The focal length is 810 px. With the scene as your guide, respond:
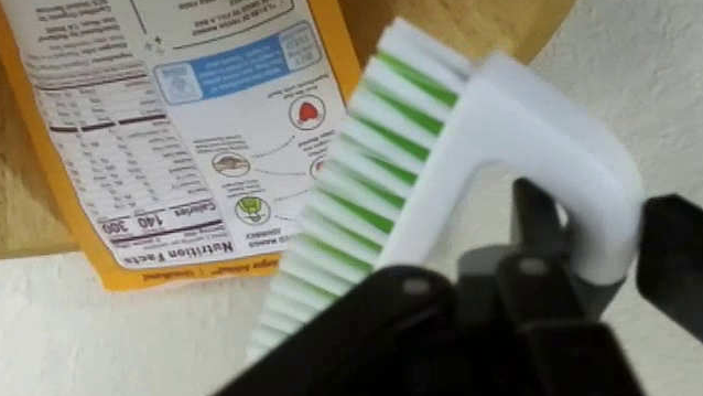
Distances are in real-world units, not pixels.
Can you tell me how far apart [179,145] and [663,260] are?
0.710 ft

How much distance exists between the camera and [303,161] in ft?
1.055

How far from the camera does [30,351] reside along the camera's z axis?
1.357ft

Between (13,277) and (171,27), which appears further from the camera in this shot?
(13,277)

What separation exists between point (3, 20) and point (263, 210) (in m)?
0.116

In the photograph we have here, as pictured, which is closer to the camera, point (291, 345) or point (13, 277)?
point (291, 345)

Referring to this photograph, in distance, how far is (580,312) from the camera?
11.1 centimetres

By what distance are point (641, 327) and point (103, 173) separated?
238 mm

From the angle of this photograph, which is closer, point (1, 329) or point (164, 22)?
point (164, 22)

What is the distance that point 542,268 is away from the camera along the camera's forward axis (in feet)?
0.410

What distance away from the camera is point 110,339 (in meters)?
0.405

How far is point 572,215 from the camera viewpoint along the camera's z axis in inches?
6.24

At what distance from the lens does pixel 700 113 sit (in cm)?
35.3

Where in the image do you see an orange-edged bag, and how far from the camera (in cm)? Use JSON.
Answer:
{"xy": [181, 113], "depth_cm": 31.2}

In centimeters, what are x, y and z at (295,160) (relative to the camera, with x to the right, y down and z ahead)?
(-2.1, -1.5, 32.1)

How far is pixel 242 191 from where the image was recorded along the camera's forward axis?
331mm

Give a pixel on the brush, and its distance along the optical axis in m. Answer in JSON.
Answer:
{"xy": [419, 162], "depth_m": 0.166}

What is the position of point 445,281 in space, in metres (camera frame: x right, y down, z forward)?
(0.014, 0.013, 0.122)

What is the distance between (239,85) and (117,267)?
0.351ft
